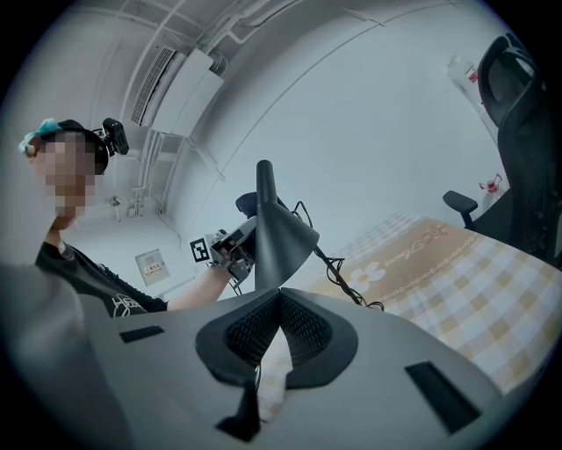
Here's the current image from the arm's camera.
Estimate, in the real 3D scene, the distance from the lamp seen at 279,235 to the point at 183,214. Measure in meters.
2.478 meters

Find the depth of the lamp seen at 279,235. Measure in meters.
0.203 meters

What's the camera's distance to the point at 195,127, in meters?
1.491 meters

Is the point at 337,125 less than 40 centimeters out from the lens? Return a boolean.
False

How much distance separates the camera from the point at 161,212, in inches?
85.5 inches

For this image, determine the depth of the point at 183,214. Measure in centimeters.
200.7 centimeters

